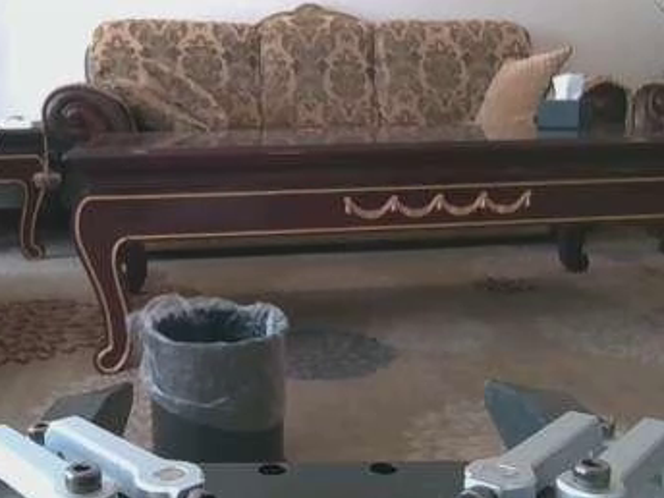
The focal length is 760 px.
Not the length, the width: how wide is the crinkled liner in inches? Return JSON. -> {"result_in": 8.4}
